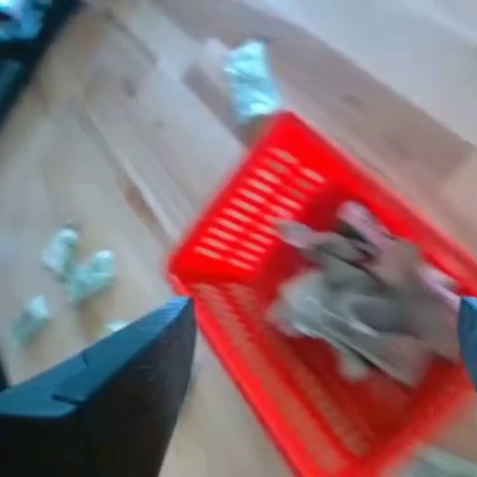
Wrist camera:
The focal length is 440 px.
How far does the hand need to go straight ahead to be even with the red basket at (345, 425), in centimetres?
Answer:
7.5
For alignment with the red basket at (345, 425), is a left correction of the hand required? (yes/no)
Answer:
no
